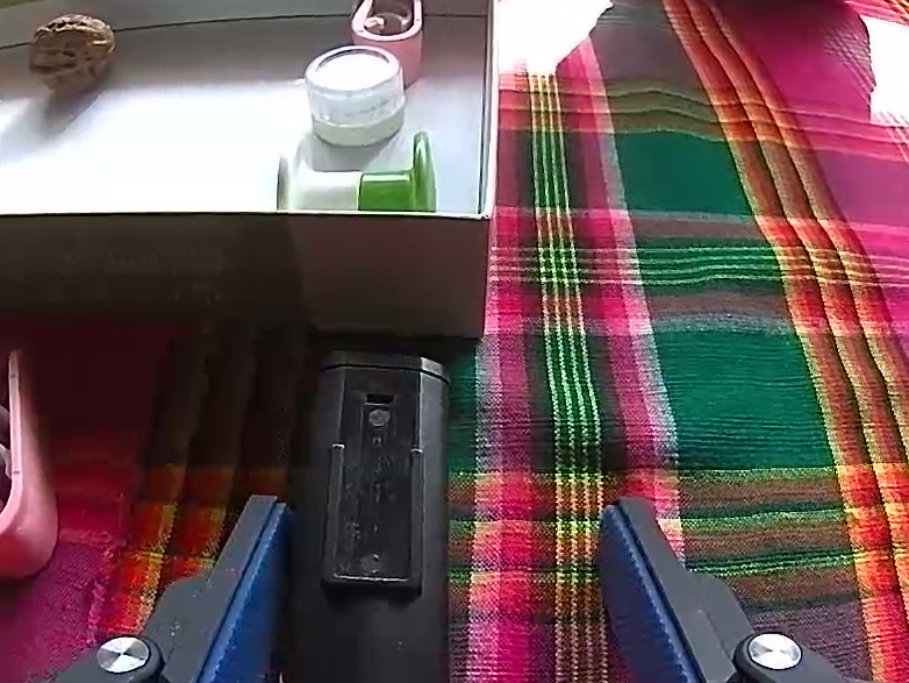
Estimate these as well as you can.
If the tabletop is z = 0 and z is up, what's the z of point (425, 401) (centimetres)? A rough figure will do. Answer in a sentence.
Its height is 2 cm.
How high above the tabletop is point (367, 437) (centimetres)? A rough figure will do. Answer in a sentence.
It's 2 cm up.
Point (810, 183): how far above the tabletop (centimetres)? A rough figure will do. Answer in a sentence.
Its height is 0 cm.
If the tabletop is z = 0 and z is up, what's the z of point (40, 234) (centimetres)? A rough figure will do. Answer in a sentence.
It's 3 cm up.
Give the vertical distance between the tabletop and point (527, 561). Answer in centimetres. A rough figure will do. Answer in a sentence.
Its height is 0 cm.
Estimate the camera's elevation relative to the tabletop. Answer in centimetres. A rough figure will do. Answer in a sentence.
The camera is at 12 cm.
